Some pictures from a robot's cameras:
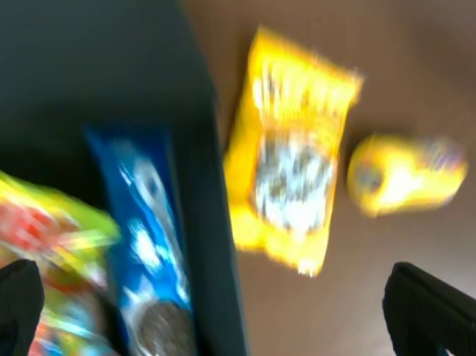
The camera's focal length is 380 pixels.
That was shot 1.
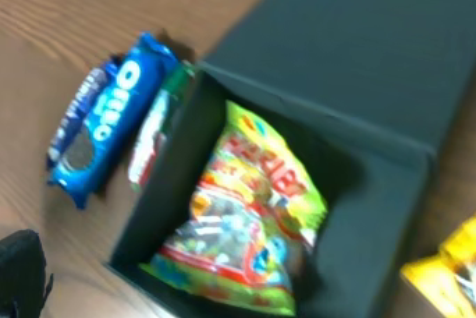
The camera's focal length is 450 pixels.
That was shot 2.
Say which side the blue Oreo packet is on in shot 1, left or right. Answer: left
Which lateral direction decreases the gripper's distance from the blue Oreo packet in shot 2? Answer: left
